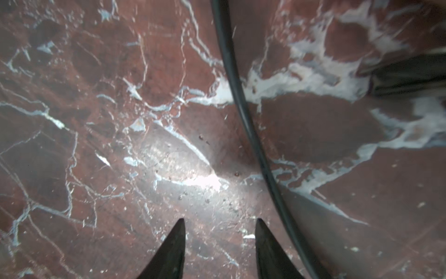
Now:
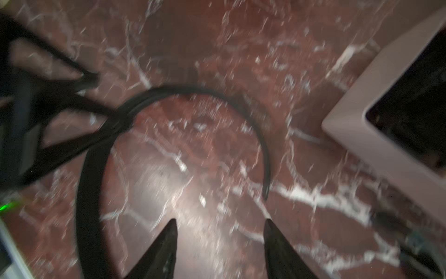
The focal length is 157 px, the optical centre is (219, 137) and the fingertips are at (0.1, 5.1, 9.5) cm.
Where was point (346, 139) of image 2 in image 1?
out of view
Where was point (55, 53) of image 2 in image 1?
out of view
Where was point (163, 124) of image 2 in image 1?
[3, 70]
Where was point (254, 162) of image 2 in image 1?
[144, 70]
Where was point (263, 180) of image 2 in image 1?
[166, 93]
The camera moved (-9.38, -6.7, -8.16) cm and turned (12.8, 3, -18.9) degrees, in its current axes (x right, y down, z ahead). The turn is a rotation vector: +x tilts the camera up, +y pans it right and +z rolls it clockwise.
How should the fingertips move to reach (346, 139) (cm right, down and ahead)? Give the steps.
Match in image 1: out of view, so can't triangulate
Depth ≈ 16.8 cm
Right of the camera = (x − centre x) × depth / focal length = (346 − 219) × 16.8 / 157 = 13.6 cm
Down from the camera = (y − centre y) × depth / focal length = (139 − 137) × 16.8 / 157 = 0.2 cm
From the fingertips = (right, down, depth) − fingertips = (13.6, 0.2, 16.8) − (0.1, 5.1, 9.5) = (13.5, -4.9, 7.3) cm
If I closed now, would that point be between the fingertips? no
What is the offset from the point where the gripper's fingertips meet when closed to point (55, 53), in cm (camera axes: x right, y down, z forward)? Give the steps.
Match in image 1: out of view, so can't triangulate
Depth ≈ 13.4 cm
Right of the camera ≈ -14.0 cm
Down from the camera ≈ -6.7 cm
From the fingertips = (right, down, depth) − fingertips = (-14.0, -6.7, 13.4) − (0.1, 5.1, 9.5) = (-14.1, -11.8, 3.9) cm
If I closed now, would that point be between the fingertips? no
